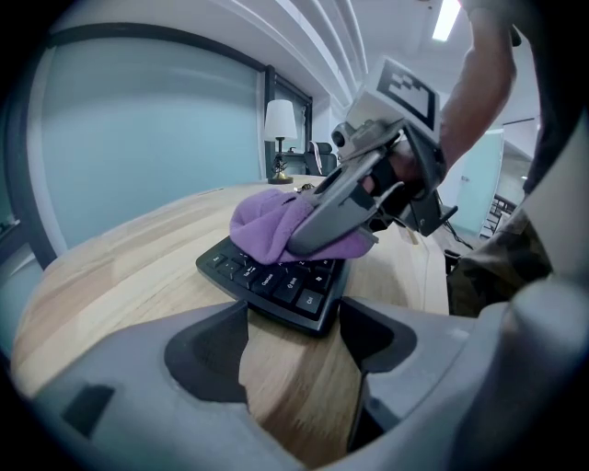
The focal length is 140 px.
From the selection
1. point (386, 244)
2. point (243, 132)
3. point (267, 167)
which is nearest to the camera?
point (386, 244)

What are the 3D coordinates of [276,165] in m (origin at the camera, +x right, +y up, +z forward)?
(-0.081, 0.328, 0.622)

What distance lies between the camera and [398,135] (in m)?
0.09

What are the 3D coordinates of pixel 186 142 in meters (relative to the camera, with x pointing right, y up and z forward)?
(-0.645, 0.554, 0.625)

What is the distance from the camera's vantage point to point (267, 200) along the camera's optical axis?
0.14 metres

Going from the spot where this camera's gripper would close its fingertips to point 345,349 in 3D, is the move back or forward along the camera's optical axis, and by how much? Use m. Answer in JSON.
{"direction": "back", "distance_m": 0.032}

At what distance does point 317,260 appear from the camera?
13.3 cm

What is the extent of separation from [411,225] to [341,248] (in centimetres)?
8.4

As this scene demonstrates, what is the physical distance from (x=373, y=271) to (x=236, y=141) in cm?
122.3

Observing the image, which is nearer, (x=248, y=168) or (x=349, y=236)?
(x=349, y=236)

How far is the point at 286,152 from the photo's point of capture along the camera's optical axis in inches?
57.79

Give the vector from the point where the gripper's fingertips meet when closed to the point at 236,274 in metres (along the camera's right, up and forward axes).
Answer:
(-0.058, 0.017, 0.006)

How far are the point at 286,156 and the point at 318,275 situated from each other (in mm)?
1620

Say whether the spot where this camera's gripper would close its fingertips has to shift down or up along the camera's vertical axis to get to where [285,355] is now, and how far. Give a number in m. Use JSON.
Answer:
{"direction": "down", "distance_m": 0.028}

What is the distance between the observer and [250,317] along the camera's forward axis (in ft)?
0.33

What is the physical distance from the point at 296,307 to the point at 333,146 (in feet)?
7.28

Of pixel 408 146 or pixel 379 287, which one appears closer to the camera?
pixel 408 146

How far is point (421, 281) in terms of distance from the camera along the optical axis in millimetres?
126

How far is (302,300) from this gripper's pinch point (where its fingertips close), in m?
0.01

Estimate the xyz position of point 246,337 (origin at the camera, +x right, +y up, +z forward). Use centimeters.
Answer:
(-2.8, -6.2, 7.0)

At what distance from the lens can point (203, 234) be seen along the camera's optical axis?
0.22 m

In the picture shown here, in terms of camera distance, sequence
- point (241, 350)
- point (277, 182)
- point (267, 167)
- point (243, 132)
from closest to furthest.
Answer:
point (241, 350) < point (277, 182) < point (243, 132) < point (267, 167)

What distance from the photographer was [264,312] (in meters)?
0.09

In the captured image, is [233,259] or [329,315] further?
[233,259]

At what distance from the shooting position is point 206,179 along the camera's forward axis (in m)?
0.83

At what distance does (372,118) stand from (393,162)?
0.05m

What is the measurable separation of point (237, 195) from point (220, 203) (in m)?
0.09
